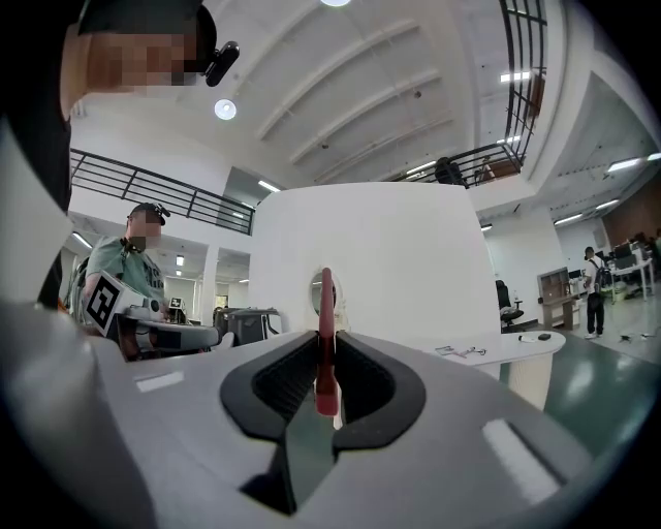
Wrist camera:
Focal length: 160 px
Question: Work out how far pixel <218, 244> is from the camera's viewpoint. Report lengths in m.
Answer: about 2.89 m

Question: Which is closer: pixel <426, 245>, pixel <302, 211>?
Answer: pixel <426, 245>

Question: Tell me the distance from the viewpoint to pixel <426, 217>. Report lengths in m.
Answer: about 1.26 m

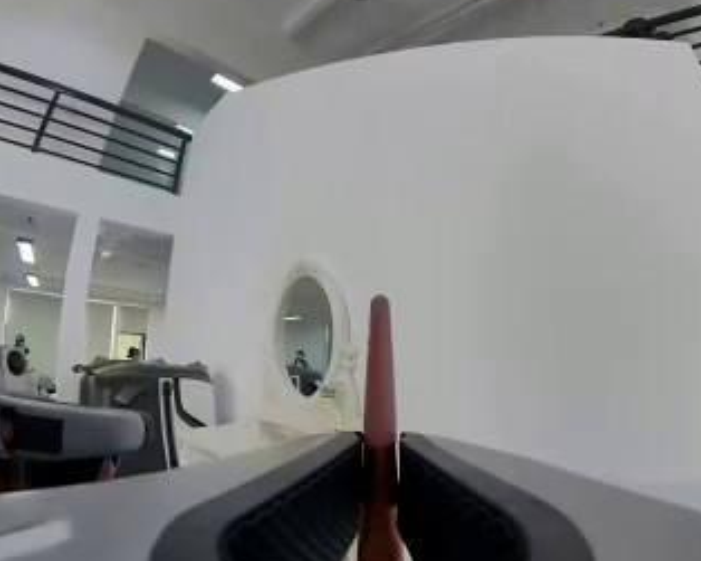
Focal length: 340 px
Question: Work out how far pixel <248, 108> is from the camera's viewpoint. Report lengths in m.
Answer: about 2.53 m

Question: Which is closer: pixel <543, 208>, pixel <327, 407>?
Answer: pixel <543, 208>

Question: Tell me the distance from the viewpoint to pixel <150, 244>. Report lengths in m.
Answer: about 3.63 m

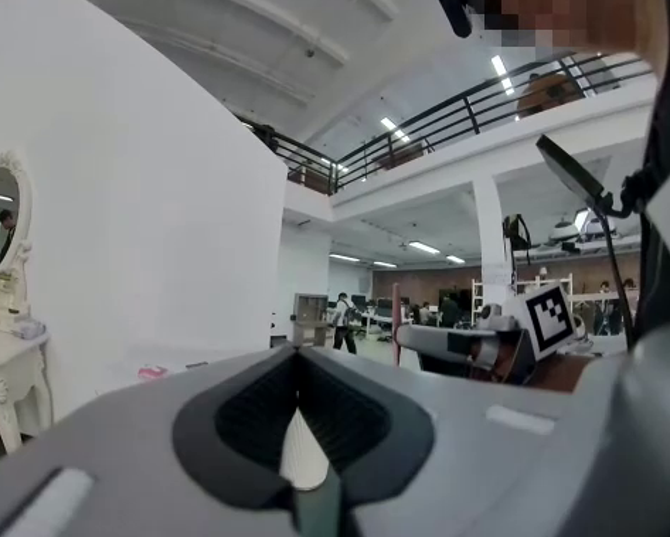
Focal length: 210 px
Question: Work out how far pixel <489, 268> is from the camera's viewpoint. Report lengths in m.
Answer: about 1.87 m

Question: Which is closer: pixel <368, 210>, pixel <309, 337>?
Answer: pixel <368, 210>

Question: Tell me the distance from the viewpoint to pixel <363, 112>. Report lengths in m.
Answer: about 4.85 m

